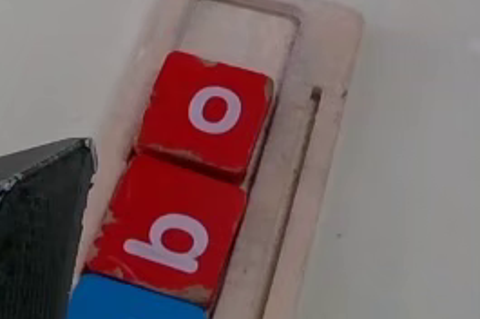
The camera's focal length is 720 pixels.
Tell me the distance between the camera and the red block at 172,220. 0.169 m
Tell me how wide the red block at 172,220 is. 0.031 m
